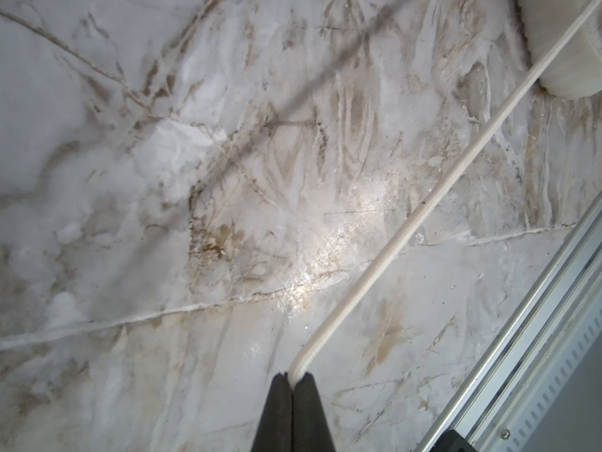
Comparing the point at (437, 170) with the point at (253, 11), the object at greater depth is the point at (437, 170).
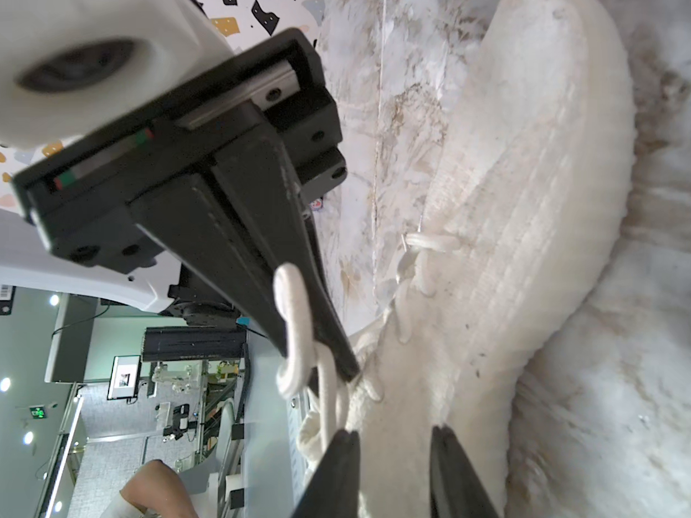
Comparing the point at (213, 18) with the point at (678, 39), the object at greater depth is the point at (213, 18).
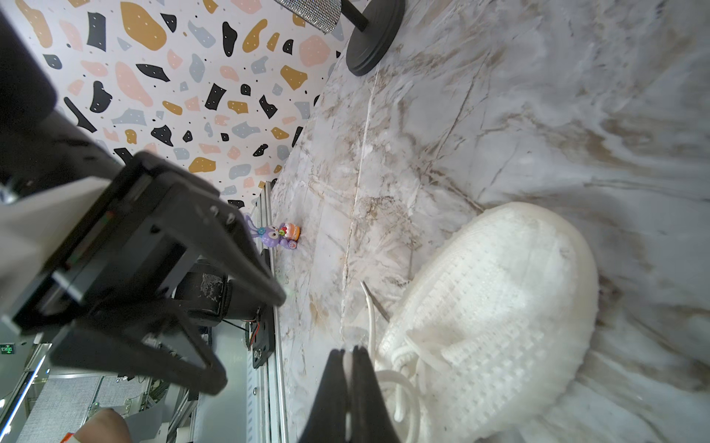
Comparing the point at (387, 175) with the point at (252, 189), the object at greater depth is the point at (252, 189).
